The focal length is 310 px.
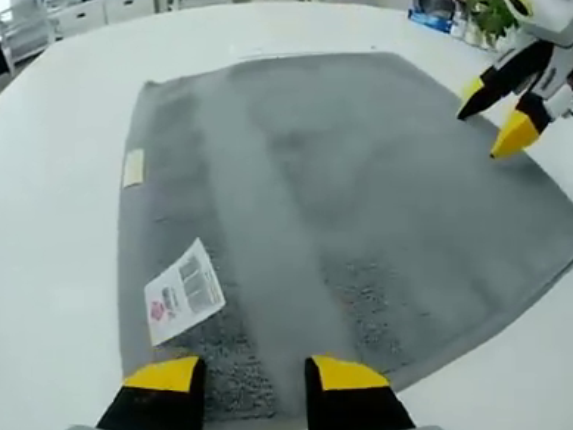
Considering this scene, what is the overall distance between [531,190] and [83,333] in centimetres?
34.5

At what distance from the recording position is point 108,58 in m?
0.431

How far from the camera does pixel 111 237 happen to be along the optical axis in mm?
165

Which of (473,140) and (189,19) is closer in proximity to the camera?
(473,140)

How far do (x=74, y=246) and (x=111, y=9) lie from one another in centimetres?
261.2

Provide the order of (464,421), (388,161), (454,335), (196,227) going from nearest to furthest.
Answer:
(464,421) → (454,335) → (196,227) → (388,161)

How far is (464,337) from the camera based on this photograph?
132 millimetres

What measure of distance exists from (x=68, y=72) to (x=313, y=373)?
56.8cm

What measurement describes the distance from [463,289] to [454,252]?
25mm

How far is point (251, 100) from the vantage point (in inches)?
11.07

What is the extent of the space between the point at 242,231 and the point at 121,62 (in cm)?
41.5

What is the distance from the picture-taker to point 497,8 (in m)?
0.525

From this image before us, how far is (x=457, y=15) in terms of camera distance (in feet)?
2.261

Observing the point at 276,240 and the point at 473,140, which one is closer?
the point at 276,240

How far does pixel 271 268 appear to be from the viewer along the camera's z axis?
156 millimetres

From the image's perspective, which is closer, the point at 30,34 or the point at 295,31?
the point at 295,31

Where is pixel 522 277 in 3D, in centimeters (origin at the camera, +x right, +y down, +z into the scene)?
(15.4, 4.0, 15.7)

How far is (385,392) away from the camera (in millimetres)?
82

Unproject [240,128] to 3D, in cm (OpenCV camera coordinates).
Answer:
(-3.7, -7.0, 24.6)

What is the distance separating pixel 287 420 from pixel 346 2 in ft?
9.902

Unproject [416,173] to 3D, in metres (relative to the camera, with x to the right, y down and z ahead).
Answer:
(0.097, -0.031, 0.217)

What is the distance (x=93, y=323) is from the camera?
12.7 centimetres

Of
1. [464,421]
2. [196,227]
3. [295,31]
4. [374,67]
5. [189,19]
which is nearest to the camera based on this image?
[464,421]
